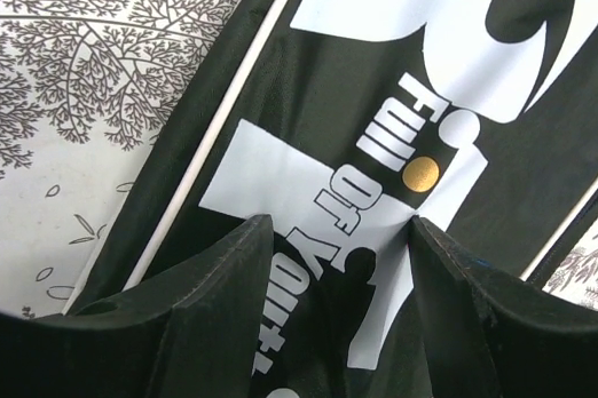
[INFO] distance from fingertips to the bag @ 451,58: 0.066 m
